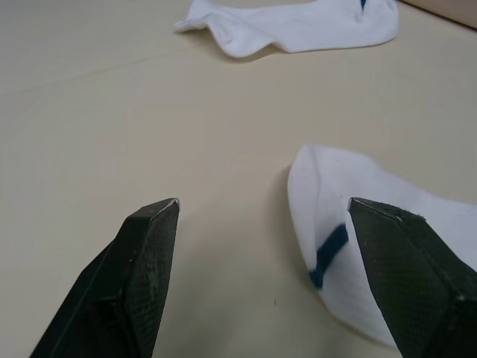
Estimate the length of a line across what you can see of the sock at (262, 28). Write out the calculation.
Real size ≈ 23.2 cm
Endpoints: (176, 28), (397, 28)
Apparent size = 397 − 176 = 221 px
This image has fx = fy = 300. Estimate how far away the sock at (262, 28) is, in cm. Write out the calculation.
Distance from the camera = focal length × real size ÷ apparent size = 300 × 23.2 ÷ 221 = 31.5 cm
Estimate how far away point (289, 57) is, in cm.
27.8
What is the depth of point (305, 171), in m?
0.125
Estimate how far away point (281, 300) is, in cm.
11.6
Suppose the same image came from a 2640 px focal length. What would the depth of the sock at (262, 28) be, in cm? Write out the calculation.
Distance from the camera = focal length × real size ÷ apparent size = 2640 × 23.2 ÷ 221 = 277.1 cm
